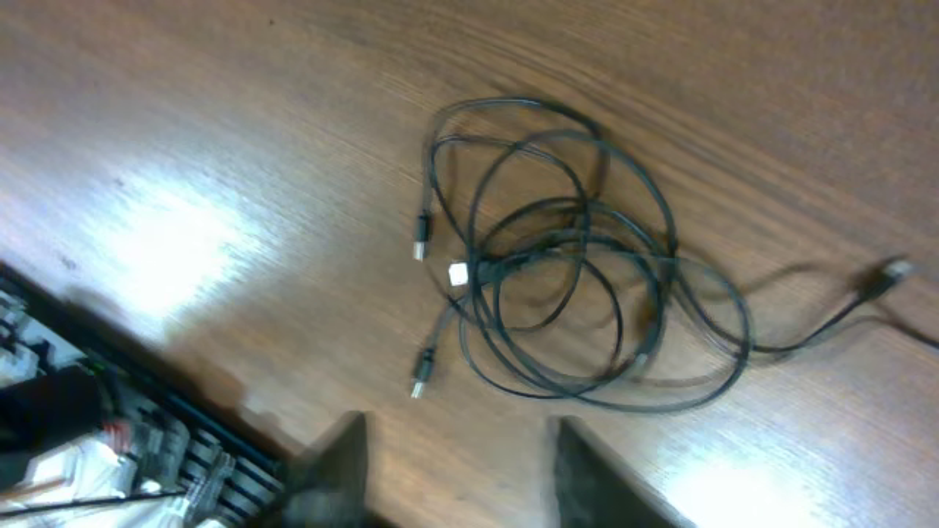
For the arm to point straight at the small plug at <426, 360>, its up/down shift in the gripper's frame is 5 inches down.
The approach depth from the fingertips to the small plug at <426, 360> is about 8 inches.
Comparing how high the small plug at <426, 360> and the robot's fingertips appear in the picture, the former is higher.
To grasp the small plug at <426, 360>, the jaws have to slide left.
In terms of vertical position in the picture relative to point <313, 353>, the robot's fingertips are further down.
